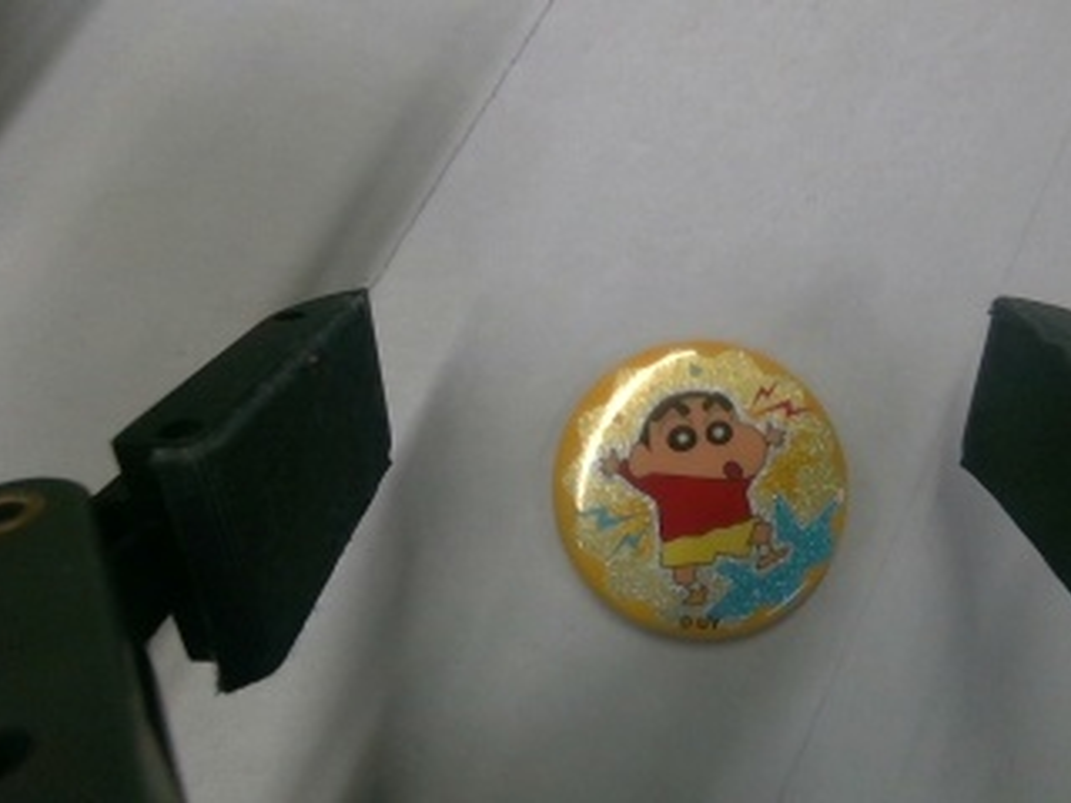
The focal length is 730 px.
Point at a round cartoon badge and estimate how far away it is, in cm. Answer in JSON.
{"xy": [701, 466], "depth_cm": 10.7}
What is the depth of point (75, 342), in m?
0.116
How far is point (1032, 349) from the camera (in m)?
0.086
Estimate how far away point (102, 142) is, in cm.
12.3
